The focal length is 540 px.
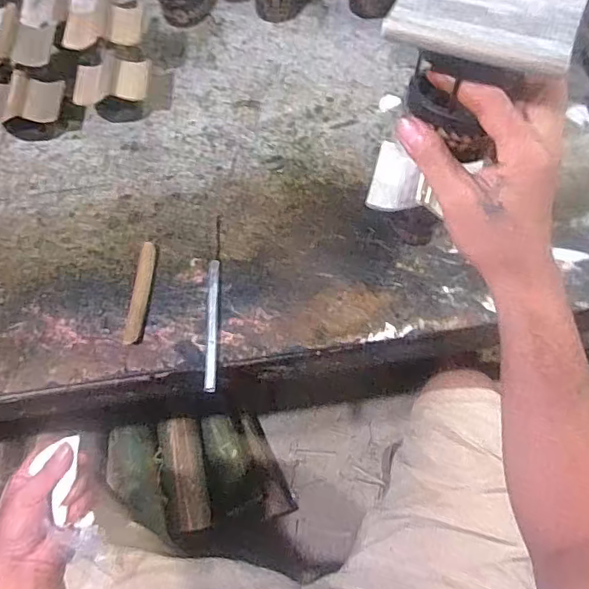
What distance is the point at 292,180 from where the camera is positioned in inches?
29.98

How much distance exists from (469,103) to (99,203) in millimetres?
564

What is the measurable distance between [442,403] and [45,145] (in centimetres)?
65.4

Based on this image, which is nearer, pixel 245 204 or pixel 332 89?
pixel 245 204

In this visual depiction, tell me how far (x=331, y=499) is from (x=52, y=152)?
80.2cm

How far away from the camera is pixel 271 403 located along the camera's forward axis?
3.695ft

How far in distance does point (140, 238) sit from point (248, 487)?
1.717 ft

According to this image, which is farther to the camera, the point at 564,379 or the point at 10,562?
the point at 10,562

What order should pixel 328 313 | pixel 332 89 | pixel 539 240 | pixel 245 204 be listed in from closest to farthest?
1. pixel 539 240
2. pixel 328 313
3. pixel 245 204
4. pixel 332 89

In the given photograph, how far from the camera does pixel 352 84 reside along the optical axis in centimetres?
82.4

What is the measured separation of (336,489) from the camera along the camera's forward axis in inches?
42.56

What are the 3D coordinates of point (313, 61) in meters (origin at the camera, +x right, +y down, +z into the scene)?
(0.031, -0.369, 0.854)

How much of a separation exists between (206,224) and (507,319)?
45.9cm

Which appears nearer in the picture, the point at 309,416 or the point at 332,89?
the point at 332,89

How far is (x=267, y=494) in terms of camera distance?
39.39 inches

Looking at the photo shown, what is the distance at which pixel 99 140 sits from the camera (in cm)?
79.8

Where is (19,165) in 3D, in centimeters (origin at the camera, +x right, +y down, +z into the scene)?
(-39.2, -18.4, 76.7)

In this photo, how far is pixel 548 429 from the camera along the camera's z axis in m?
0.373

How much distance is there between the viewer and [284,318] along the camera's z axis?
65.8 cm

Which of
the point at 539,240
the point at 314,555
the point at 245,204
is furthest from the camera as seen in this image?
the point at 314,555

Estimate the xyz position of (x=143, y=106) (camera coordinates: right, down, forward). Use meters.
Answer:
(-0.231, -0.287, 0.823)

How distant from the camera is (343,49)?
85.9 centimetres

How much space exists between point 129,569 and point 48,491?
0.394 ft
